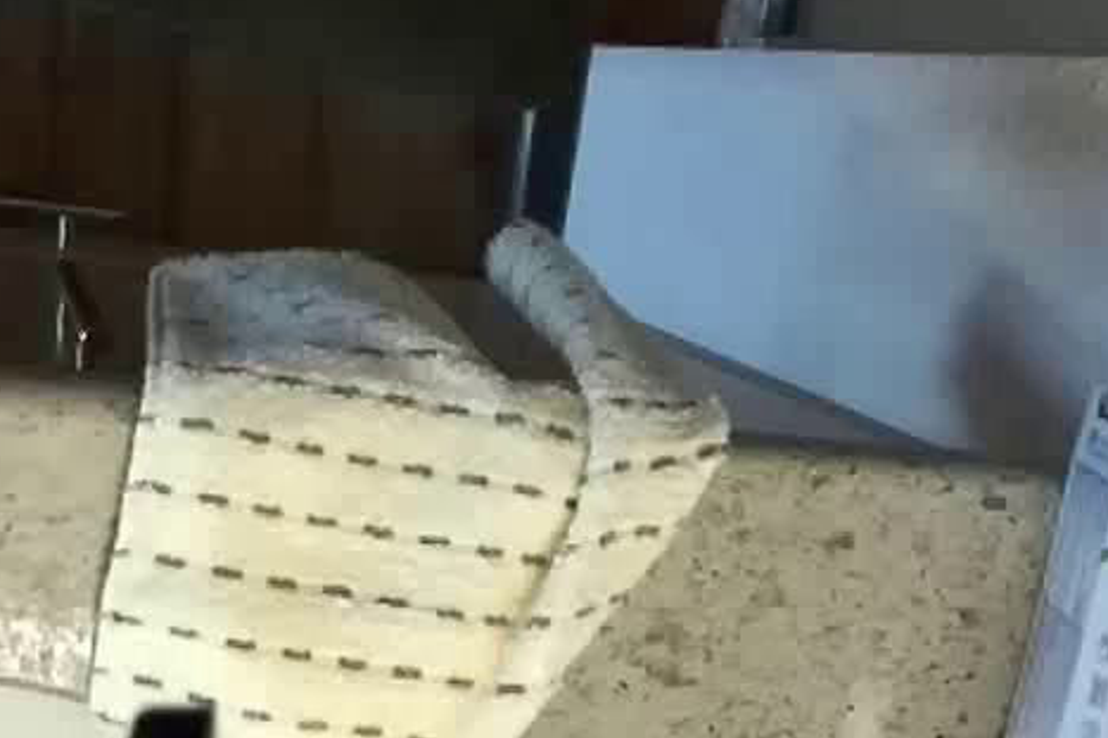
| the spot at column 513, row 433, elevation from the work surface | 1.5cm |
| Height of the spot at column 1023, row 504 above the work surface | 0.0cm |
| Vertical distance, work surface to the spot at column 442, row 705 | 1.8cm |
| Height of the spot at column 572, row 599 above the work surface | 2.5cm |
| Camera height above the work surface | 54.4cm |
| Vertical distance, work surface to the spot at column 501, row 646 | 1.9cm |
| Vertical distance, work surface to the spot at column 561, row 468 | 1.8cm |
